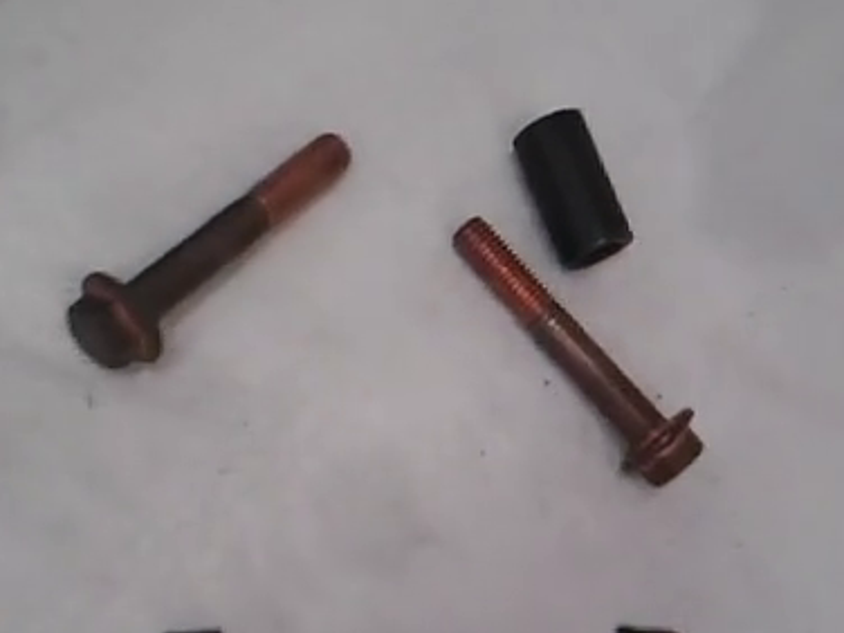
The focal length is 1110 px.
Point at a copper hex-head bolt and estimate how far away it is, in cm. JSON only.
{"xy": [661, 443], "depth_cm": 24.0}
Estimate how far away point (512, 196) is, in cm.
26.1
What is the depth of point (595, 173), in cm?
25.2
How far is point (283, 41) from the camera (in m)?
0.253
